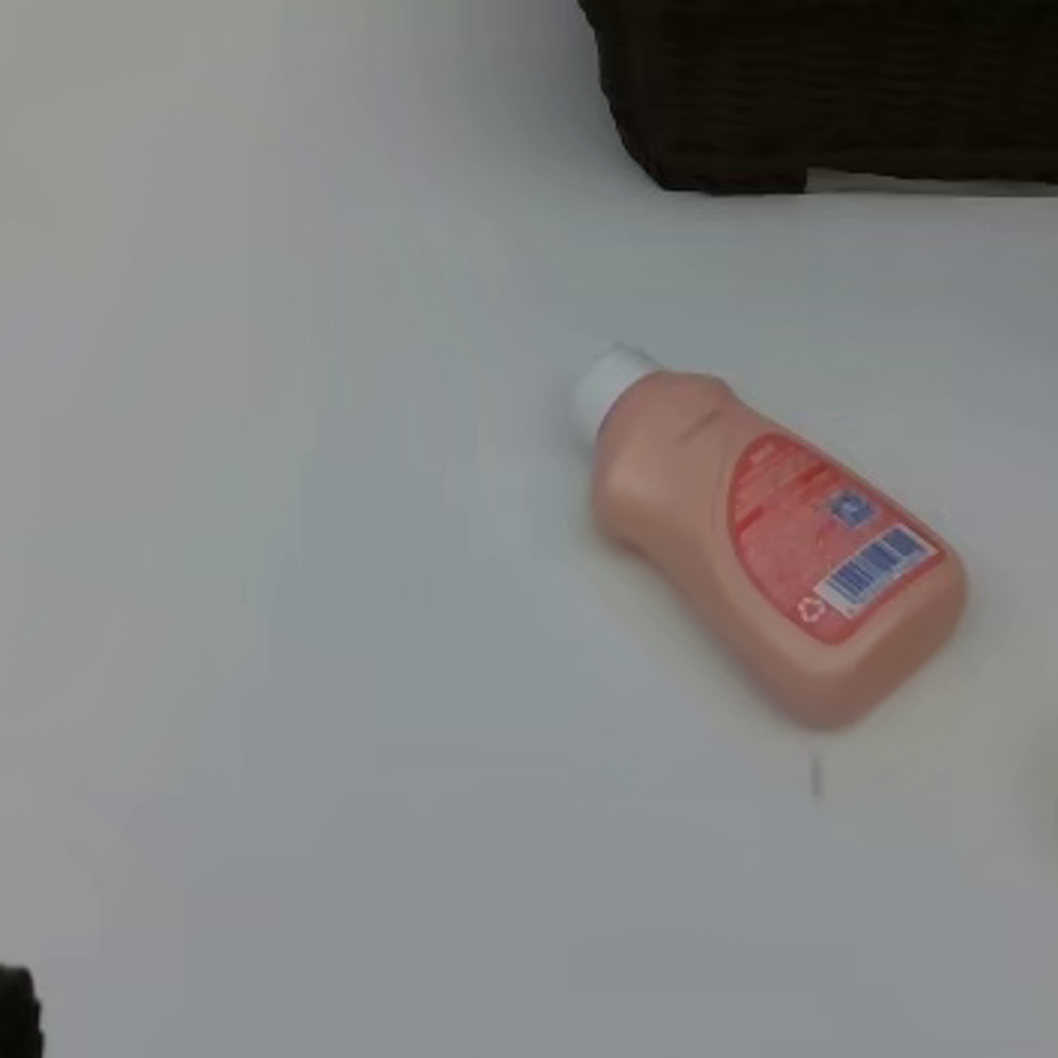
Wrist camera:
From where the picture was taken, the pink bottle near (x=802, y=569) is about 0.411 m away.
Based on the photo, the length of the pink bottle near (x=802, y=569) is estimated at 0.112 m.
A grasp on the pink bottle near (x=802, y=569) requires a jaw opening of about 0.048 m.
